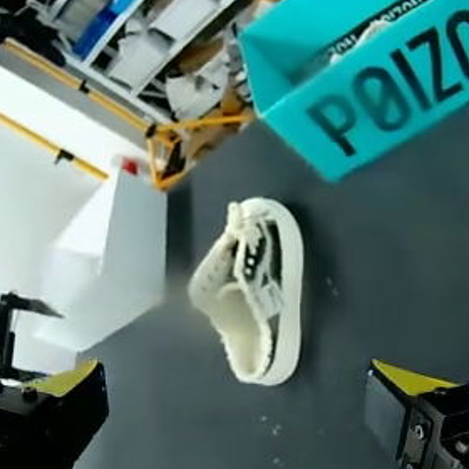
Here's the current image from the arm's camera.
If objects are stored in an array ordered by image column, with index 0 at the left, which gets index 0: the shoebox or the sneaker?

the sneaker

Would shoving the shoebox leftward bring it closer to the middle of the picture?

yes

